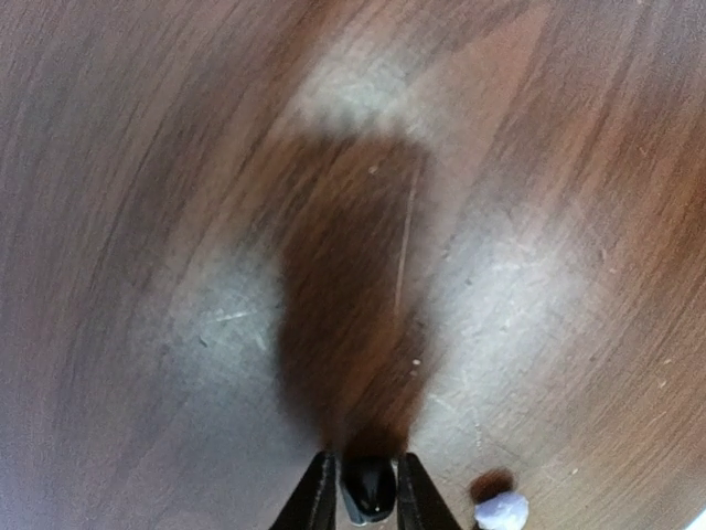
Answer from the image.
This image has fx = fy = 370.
- Camera distance of the spot at pixel x=364, y=112? Use inches. No need to be exact.
- I'd say 3 in.
- depth from camera for the spot at pixel x=641, y=494
Use inches. No need to be exact.
- 5 in.
- Please tell me the depth of the spot at pixel x=273, y=64 as seen from the camera. Use inches. No need to be exact.
- Estimated at 3 in.
- What distance is there between the spot at pixel x=140, y=93 and the spot at pixel x=152, y=500? Use inches. No need to be exact.
- I'd say 5 in.
- Is the spot at pixel x=506, y=331 out past 2 in from the camera? Answer yes or no.
- yes
- Compute the depth of the spot at pixel x=152, y=500 in camera coordinates. Use inches. No need to be exact.
- It's 4 in away.
- Range to the spot at pixel x=140, y=93? Use inches. No need to be exact.
- About 3 in.
- How far do you reckon the spot at pixel x=641, y=494 is from the spot at pixel x=364, y=112? Use inches. No need to be exact.
- Just about 7 in.
